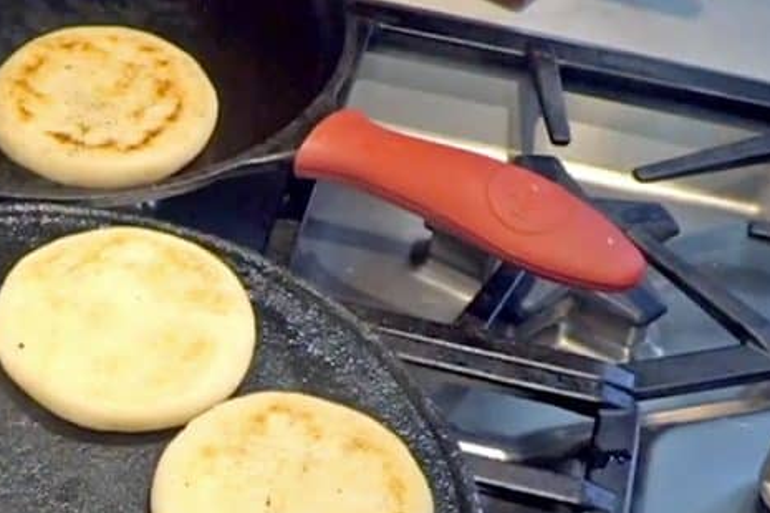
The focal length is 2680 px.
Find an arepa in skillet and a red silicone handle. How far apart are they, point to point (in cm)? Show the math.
Arepa in skillet: pixel (100, 106), depth ≈ 110.8 cm
Red silicone handle: pixel (474, 201), depth ≈ 105.2 cm
Difference across the image ≈ 15.6 cm
Depth difference = 110.8 - 105.2 = 5.6 cm
Straight-line distance = sqrt(difference across the image^2 + depth difference^2) = sqrt(15.6^2 + 5.6^2) = 16.6 cm
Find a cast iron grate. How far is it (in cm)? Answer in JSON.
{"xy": [649, 225], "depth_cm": 110.6}
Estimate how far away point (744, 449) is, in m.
1.03
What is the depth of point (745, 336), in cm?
105.2
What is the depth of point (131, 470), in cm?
100.6
